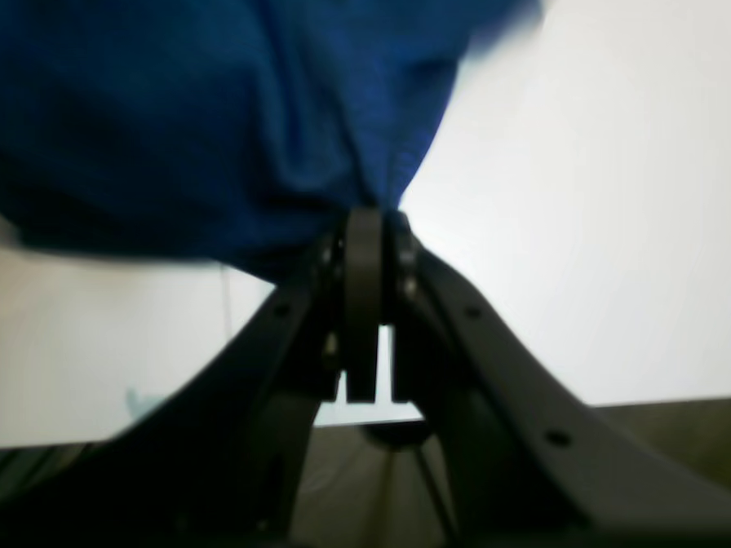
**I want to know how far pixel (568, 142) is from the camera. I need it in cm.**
Roughly 22 centimeters.

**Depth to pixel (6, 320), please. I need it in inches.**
About 8 inches from the camera.

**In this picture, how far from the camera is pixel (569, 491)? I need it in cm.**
Its depth is about 5 centimeters.

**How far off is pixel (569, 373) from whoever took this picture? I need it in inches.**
Looks like 11 inches.

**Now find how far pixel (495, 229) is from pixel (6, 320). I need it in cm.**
Roughly 24 centimeters in a straight line.

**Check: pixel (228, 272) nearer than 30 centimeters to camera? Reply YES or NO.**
YES

